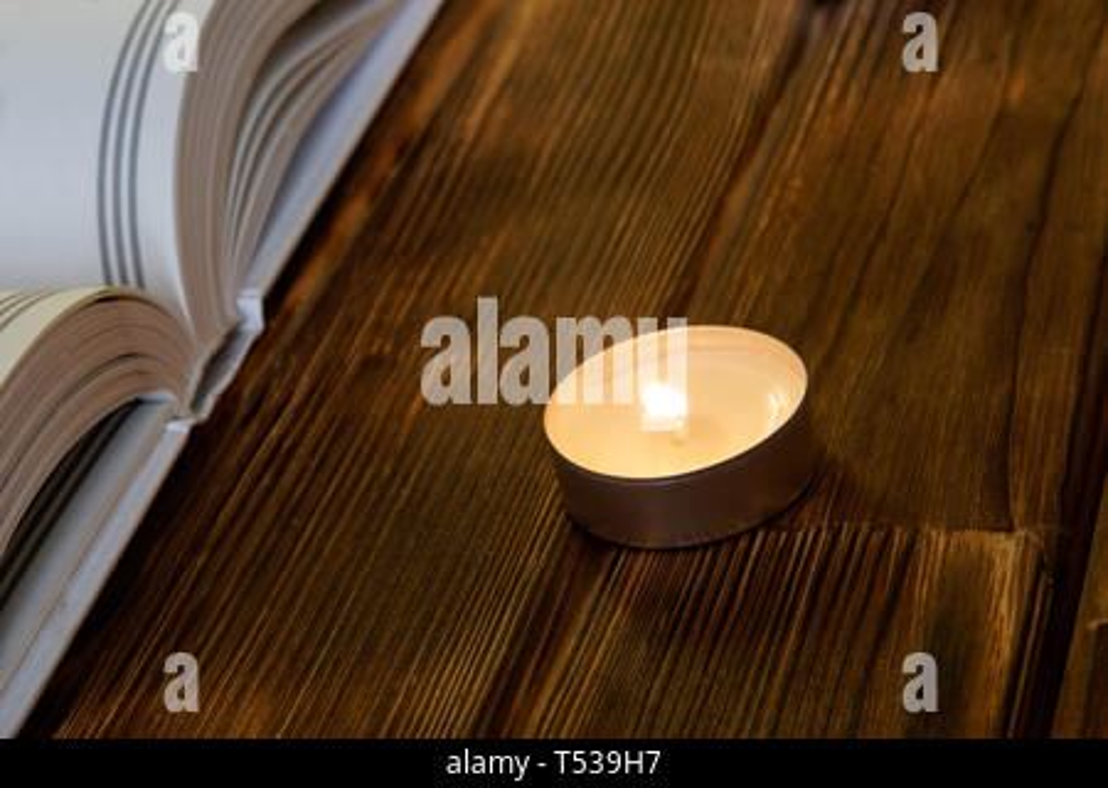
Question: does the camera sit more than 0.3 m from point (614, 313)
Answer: Yes

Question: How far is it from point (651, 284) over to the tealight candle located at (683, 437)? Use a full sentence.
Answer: The vector from point (651, 284) to the tealight candle located at (683, 437) has a length of 0.052 m.

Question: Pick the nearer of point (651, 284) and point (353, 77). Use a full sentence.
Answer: From the camera's viewpoint, the closer of point (651, 284) and point (353, 77) is point (651, 284).

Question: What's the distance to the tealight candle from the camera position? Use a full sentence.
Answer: In this image, the depth of the tealight candle is roughly 0.351 m.

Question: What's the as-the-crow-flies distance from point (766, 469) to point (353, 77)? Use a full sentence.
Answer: Measured point to point, point (766, 469) and point (353, 77) are 0.162 m apart.

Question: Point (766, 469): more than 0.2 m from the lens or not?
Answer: Yes

